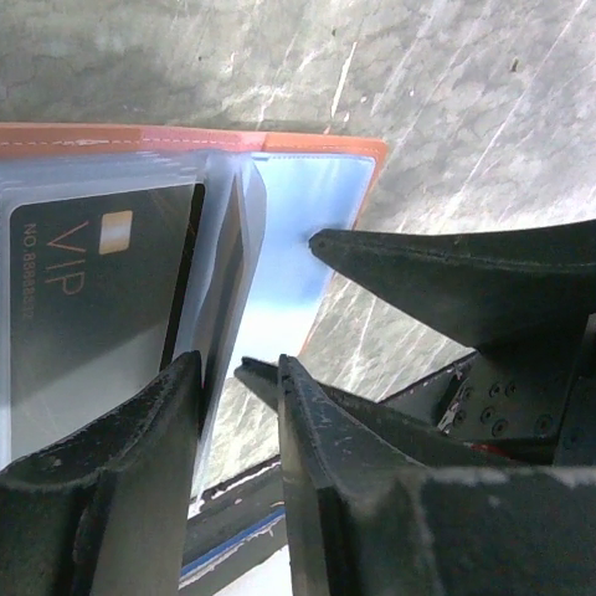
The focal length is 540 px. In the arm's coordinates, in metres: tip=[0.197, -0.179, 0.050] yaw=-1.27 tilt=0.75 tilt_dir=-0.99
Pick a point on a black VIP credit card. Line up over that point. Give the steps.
Black VIP credit card: at (102, 247)
Going straight down, the gripper lands at: (208, 338)
Offset right in the picture ≈ -0.021 m
Offset up in the picture ≈ 0.036 m
Picture right, in the arm's axes = (cos(yaw), sin(yaw)) = (cos(-1.27), sin(-1.27)) = (0.296, -0.955)
Picture up, in the arm's axes = (-sin(yaw), cos(yaw)) = (0.955, 0.296)
Move = offset right * picture right + offset up * picture up = -0.021 * (0.296, -0.955) + 0.036 * (0.955, 0.296) = (0.028, 0.031) m
Target = tip + move = (0.197, -0.179) + (0.028, 0.031) = (0.225, -0.148) m
Distance to move = sqrt(0.028^2 + 0.031^2) = 0.042 m
Already lined up (within 0.02 m)? 0.042 >= 0.02, so no
